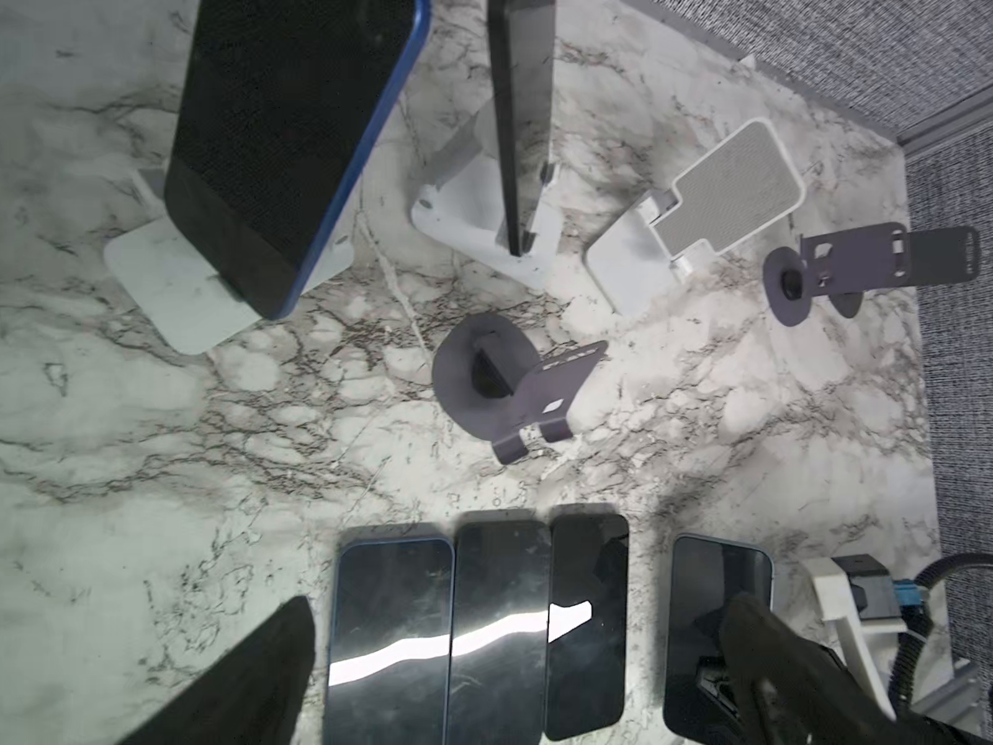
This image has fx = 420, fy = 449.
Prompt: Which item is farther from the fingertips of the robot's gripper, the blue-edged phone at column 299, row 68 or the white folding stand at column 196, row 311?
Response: the white folding stand

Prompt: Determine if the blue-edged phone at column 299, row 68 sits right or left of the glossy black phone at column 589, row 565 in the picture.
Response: left

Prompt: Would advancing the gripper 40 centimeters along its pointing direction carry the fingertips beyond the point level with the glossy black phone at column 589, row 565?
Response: yes

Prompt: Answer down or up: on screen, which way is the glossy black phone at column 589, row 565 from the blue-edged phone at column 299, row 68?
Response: down

